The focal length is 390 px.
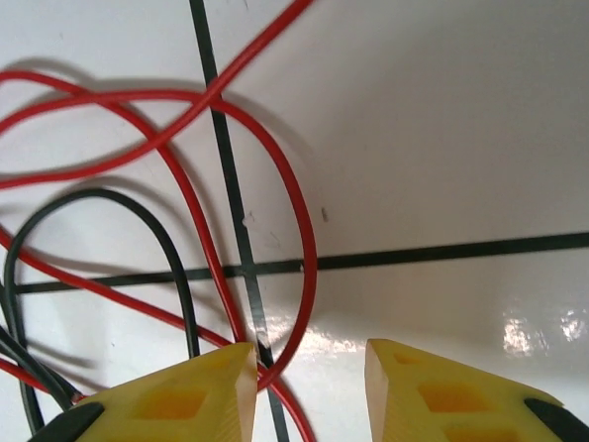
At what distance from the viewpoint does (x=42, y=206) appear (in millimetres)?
130

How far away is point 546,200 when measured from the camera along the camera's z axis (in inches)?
3.52

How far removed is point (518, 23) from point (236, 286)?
0.097 m

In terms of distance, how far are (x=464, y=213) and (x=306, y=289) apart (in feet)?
0.152

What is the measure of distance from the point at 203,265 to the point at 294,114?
0.052 m

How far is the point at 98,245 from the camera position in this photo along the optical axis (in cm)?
12.7

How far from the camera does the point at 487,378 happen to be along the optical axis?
0.232 ft

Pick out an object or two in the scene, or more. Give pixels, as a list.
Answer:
- black cable (177,263)
- red cable (303,225)

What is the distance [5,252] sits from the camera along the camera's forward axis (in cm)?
13.9

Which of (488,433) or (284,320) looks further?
(284,320)

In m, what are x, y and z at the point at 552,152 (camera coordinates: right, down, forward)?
(0.059, -0.016, 0.087)

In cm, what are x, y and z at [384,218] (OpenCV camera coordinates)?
(2.3, -0.1, 10.1)

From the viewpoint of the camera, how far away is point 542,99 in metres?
0.085

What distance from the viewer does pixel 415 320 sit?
0.104m

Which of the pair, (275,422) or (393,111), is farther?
(275,422)

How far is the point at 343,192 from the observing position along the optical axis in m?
0.102

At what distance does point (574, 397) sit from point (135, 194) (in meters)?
0.132

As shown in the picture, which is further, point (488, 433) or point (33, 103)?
point (33, 103)
